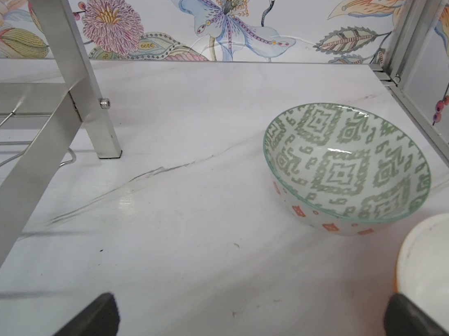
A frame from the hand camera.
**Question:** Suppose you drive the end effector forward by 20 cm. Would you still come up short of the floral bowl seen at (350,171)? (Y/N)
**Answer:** N

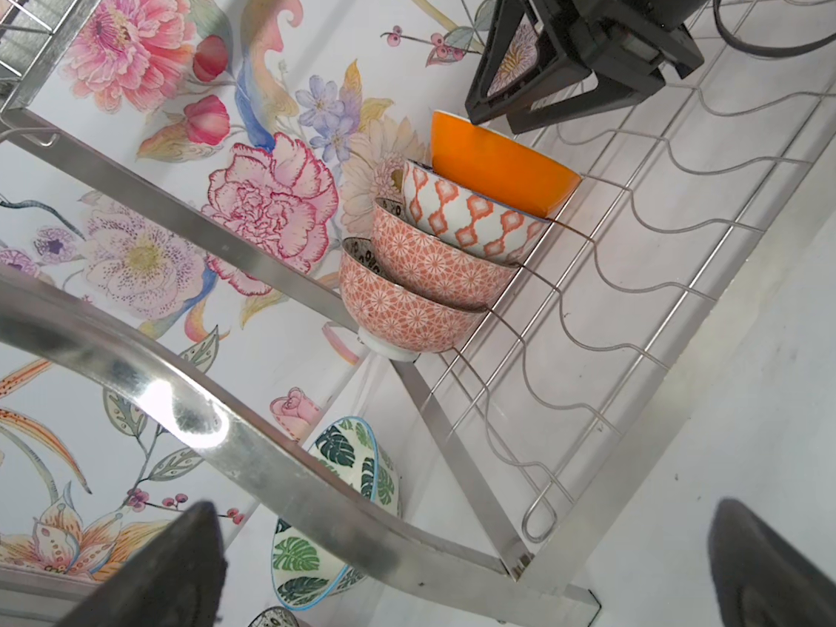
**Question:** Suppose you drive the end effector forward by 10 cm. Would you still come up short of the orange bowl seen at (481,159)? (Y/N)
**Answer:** Y

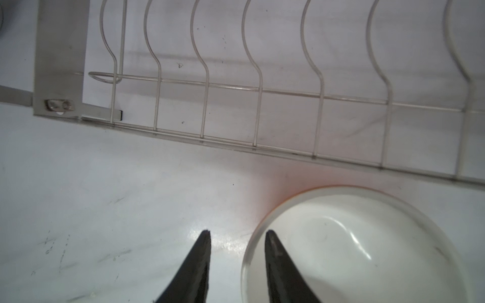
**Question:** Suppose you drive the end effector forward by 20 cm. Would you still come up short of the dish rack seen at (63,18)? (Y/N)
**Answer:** N

